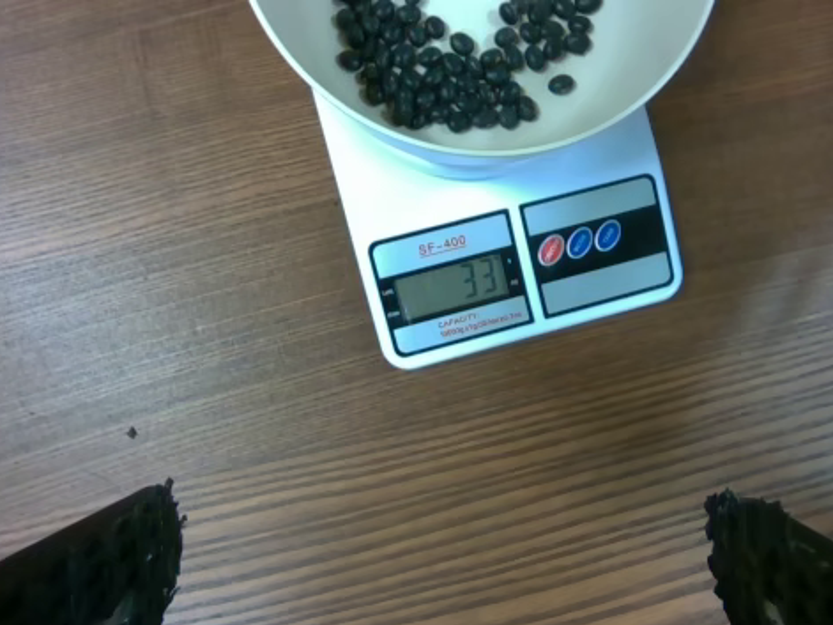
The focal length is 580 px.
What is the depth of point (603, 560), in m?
0.294
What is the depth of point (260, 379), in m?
0.281
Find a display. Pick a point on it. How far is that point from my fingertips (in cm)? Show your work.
Where the fingertips would meet: pixel (454, 523), depth ≈ 9.5 cm
Display: pixel (464, 284), depth ≈ 27.1 cm
Forward = object depth - fingertip depth = 27.1 - 9.5 = 17.6 cm
Right of the fingertips ≈ 0.3 cm
Down from the fingertips ≈ -5.0 cm
Total distance = √(forward² + right² + down²) = √(17.6² + 0.3² + (-5.0)²) = 18.3 cm
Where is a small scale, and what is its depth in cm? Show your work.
Position in the image: (503, 257)
Edge pixels: (352, 236), (659, 156)
Size in pixels = √((659 - 352)² + (236 - 156)²) = 317 px
Real size ≈ 15.1 cm
Depth = focal length × real size / size in pixels = 580 × 15.1 / 317 = 27.6 cm
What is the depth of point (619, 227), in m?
0.277
